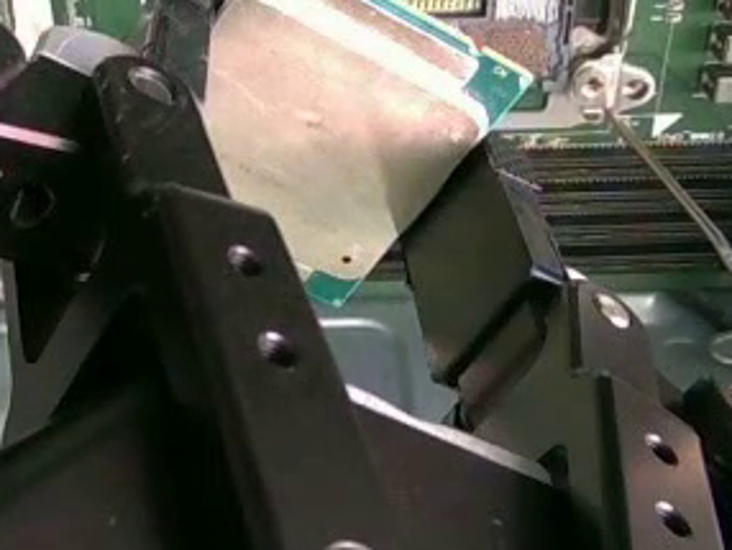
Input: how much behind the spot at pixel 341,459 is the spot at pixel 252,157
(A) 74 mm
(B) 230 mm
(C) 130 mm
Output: A
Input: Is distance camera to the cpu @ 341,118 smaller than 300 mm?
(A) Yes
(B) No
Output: A
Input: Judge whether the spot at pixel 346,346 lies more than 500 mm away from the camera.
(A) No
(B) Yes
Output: A
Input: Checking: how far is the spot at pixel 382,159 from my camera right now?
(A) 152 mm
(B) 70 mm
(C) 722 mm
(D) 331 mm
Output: A
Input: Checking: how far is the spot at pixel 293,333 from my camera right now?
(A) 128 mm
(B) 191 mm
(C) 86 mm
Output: C
